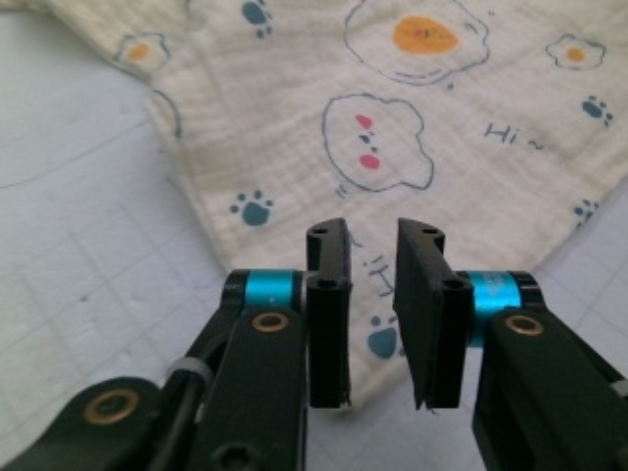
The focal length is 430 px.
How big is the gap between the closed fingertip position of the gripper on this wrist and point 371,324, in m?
0.035

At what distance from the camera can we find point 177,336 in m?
0.138

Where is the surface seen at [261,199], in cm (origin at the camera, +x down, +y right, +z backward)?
(-1.4, -2.0, -16.4)

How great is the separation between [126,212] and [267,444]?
0.134 metres

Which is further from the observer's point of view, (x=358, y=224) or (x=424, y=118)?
(x=424, y=118)

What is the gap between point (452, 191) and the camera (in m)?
0.171

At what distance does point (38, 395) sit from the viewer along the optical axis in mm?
127

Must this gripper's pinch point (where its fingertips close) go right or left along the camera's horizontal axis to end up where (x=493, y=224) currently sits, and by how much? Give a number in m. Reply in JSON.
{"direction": "right", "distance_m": 0.056}

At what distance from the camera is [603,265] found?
0.156 m

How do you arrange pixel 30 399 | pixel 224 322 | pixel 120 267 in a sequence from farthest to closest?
1. pixel 120 267
2. pixel 30 399
3. pixel 224 322

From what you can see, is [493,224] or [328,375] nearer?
[328,375]

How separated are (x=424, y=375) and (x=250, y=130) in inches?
5.02

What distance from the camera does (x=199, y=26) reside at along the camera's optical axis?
18.7 centimetres

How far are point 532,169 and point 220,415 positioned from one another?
0.172m

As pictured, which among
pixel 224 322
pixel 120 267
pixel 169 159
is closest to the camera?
pixel 224 322

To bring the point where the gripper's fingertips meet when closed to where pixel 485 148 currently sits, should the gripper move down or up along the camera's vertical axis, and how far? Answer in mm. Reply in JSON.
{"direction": "up", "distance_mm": 46}

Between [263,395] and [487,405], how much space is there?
0.040 metres

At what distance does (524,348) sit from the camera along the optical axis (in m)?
0.064

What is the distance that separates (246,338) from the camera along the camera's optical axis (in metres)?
0.066

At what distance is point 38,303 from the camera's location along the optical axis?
0.465 ft

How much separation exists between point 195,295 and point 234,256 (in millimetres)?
19

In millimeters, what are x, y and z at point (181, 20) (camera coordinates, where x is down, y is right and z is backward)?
(-105, -64, -209)

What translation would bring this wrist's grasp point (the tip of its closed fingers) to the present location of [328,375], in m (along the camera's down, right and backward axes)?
(0.019, -0.011, 0.033)

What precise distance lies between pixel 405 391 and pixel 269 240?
0.220ft

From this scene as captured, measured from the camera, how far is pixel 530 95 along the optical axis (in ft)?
0.664

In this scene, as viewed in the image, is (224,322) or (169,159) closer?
(224,322)

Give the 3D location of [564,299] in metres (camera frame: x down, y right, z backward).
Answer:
(0.023, 0.090, -0.149)
